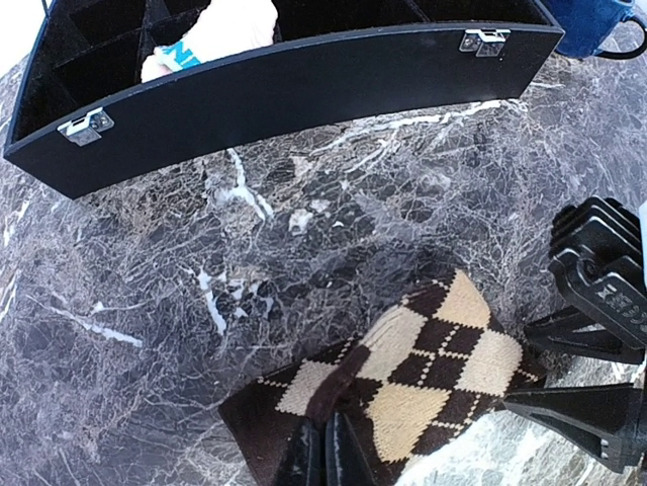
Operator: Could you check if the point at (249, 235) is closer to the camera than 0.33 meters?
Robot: Yes
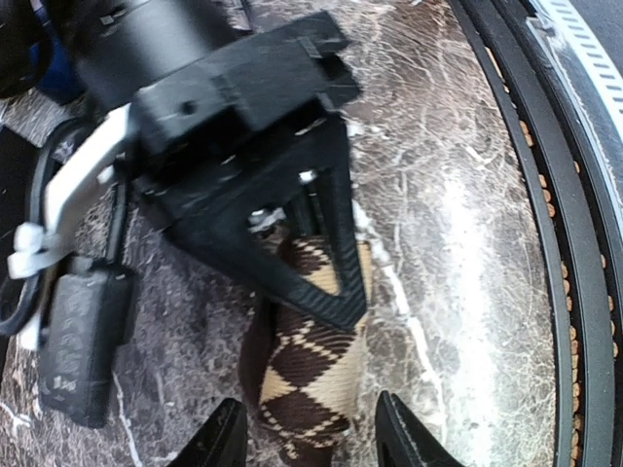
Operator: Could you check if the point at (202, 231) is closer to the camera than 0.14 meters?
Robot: Yes
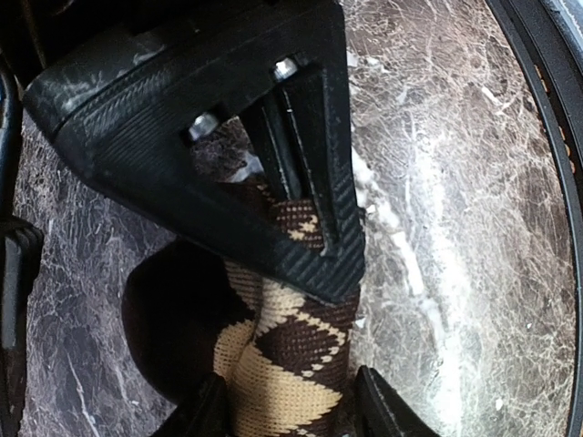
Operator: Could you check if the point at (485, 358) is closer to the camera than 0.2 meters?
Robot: Yes
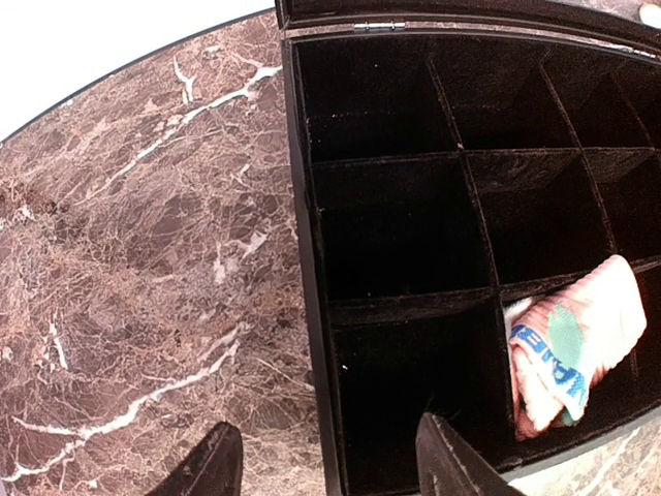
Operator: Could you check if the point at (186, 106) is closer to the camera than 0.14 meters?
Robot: No
